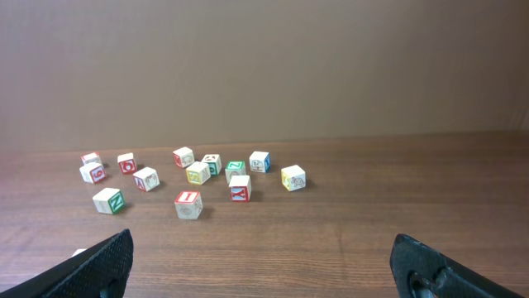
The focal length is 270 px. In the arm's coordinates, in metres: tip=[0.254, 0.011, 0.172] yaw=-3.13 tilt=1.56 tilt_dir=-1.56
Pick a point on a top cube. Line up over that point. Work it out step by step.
Top cube: pixel (259, 157)
Going straight down, the gripper lands: below the picture
Offset right in the picture ≈ -0.017 m
Offset up in the picture ≈ 0.374 m
Picture right, in the arm's axes = (cos(yaw), sin(yaw)) = (cos(-3.13), sin(-3.13)) = (-1.000, -0.012)
Picture up, in the arm's axes = (-sin(yaw), cos(yaw)) = (0.012, -1.000)
Move = offset right × picture right + offset up × picture up = -0.017 × (-1.000, -0.012) + 0.374 × (0.012, -1.000) = (0.021, -0.374) m
New position = tip + move = (0.254, 0.011) + (0.021, -0.374) = (0.275, -0.363) m
Distance to move = √(0.021² + (-0.374)²) = 0.375 m
Lined up before the move (within 0.02 m)? 0.375 ≥ 0.02, so no
